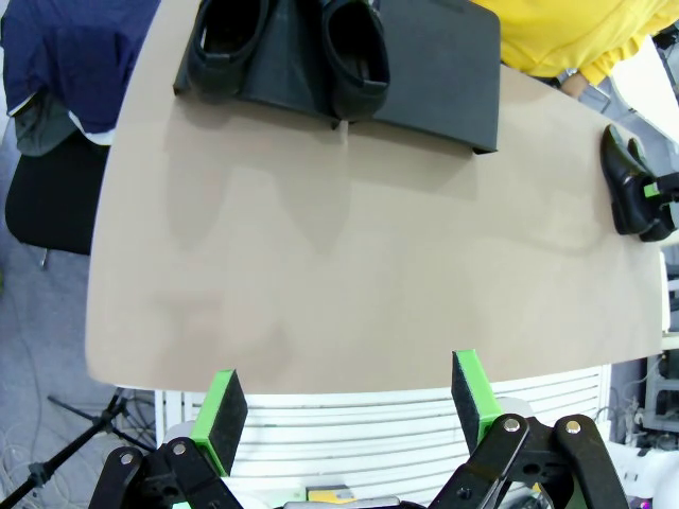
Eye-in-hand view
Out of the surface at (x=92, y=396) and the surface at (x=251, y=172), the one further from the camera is the surface at (x=92, y=396).
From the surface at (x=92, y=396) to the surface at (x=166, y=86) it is 1155mm.
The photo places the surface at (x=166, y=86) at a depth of 450mm.
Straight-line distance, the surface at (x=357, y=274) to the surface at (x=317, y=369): 133mm.
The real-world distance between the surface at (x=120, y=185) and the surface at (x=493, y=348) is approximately 579mm.
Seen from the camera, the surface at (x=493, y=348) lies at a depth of 557mm.
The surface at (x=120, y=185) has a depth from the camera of 420mm.
